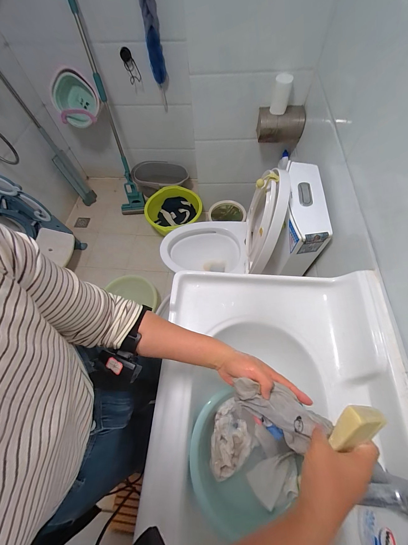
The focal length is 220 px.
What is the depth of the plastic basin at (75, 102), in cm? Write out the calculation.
Edges: (75, 70), (75, 127)
Physical span: about 33.8 cm
Span in pixels = 127 - 70 = 57 px
Depth = focal length * physical span / span in pixels = 220 * 33.8 / 57 = 130.5 cm
